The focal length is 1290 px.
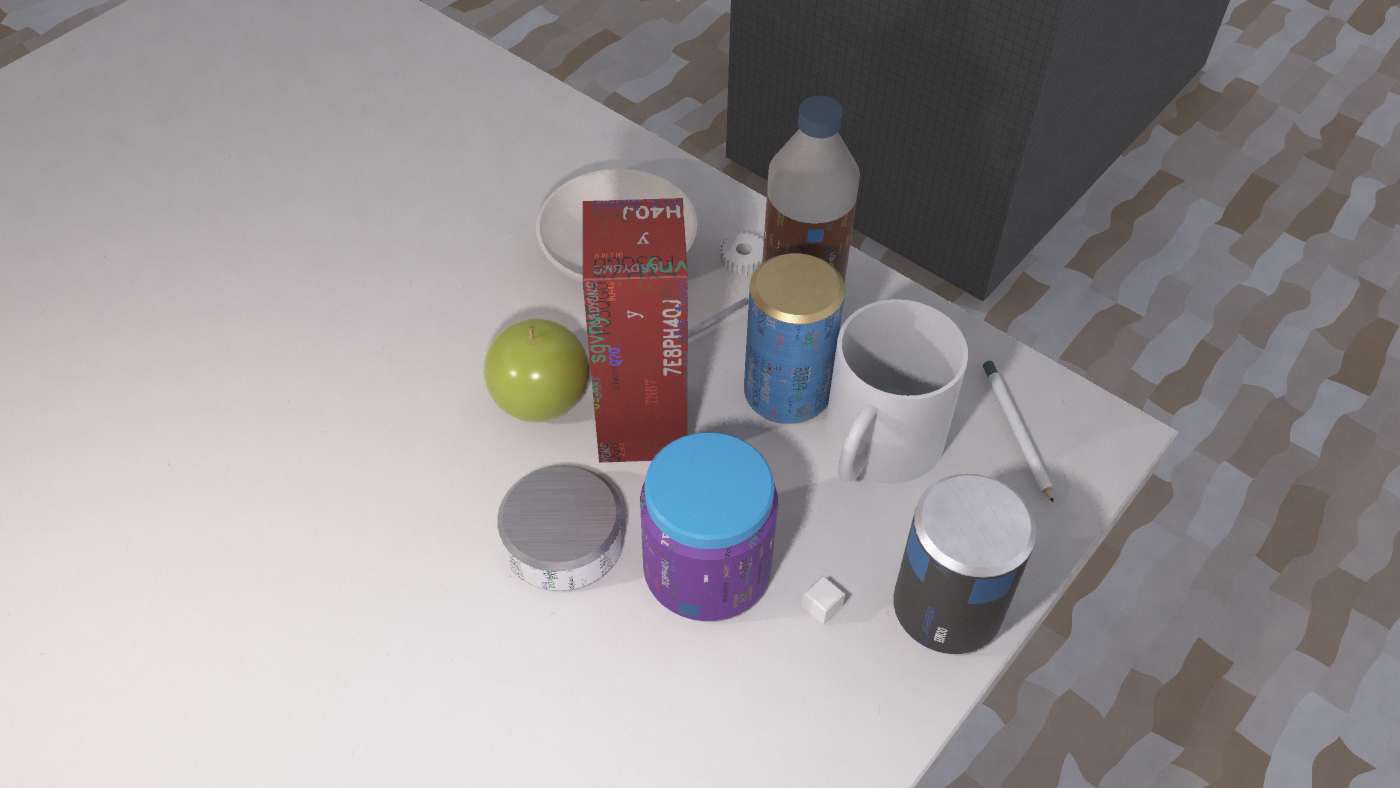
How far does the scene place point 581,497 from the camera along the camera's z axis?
34.65 inches

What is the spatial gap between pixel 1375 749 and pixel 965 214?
920 mm

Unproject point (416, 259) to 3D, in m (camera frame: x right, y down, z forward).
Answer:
(-0.235, -0.111, 1.065)

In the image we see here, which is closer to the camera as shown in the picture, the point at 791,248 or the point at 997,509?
the point at 997,509

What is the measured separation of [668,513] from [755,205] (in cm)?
40.2

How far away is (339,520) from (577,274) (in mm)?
262

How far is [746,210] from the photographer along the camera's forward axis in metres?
1.104

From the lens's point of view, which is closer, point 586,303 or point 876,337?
point 586,303

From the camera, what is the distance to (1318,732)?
5.349ft

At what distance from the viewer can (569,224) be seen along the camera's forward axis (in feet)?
3.529

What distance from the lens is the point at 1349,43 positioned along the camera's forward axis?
2.504 meters

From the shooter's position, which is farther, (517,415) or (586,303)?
(517,415)

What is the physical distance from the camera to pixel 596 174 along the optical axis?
1.080 m

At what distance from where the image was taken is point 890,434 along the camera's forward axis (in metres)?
0.885

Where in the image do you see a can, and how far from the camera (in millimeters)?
[792,337], 881 millimeters

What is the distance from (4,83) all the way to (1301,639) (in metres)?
1.655

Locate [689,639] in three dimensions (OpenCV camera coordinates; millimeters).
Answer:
(-7, 163, 853)

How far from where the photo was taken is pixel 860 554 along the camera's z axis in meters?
0.895

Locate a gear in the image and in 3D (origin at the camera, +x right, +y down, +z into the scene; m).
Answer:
[739, 246], at (0.033, -0.122, 1.067)
